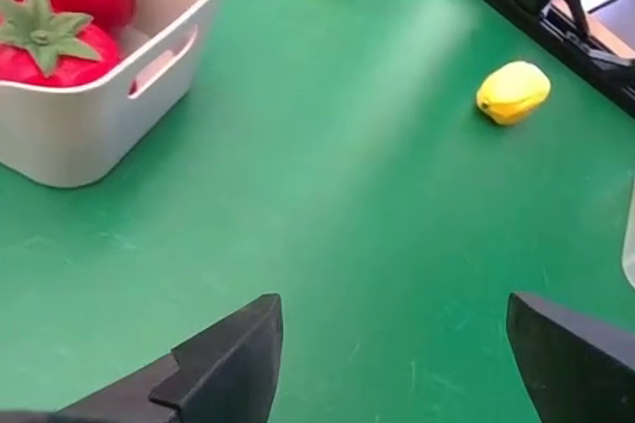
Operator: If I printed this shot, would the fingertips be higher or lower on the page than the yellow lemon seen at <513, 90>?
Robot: lower
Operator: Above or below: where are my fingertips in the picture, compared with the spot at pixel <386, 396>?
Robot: above
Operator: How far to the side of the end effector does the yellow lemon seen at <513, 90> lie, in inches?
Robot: right 5.1
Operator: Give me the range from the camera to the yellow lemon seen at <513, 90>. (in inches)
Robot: 15.4
